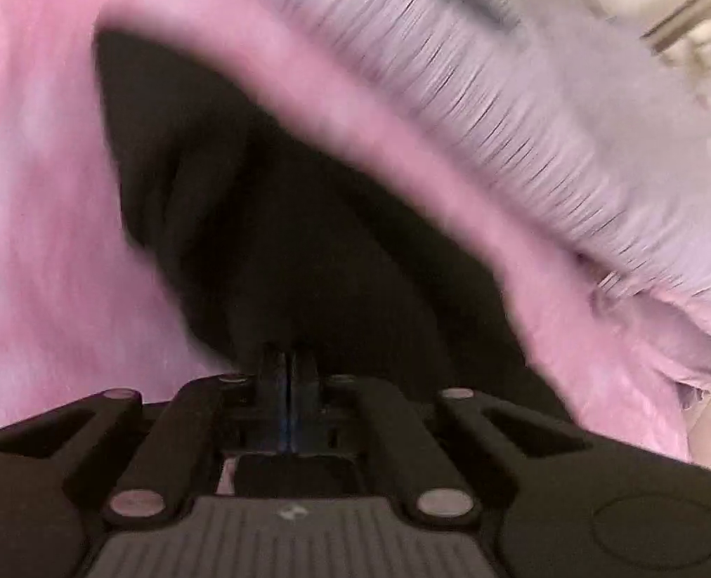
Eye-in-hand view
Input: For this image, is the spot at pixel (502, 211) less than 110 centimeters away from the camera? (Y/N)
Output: Y.
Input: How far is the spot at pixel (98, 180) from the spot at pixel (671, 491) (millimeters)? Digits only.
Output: 270
